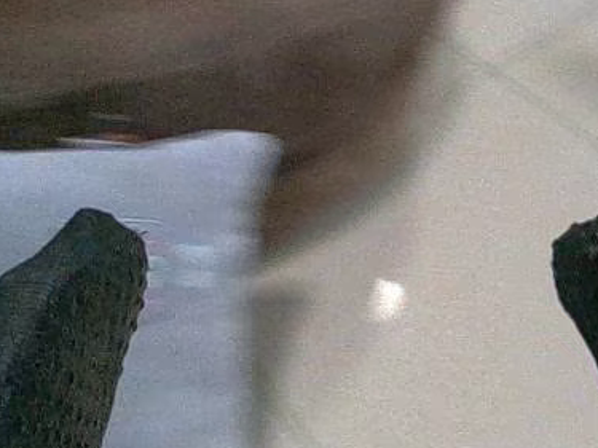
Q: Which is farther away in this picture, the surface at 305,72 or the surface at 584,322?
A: The surface at 305,72.
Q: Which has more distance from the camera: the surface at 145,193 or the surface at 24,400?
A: The surface at 145,193.
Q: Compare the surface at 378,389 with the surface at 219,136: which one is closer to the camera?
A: The surface at 219,136.
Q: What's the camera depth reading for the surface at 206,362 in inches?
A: Roughly 17.3 in.
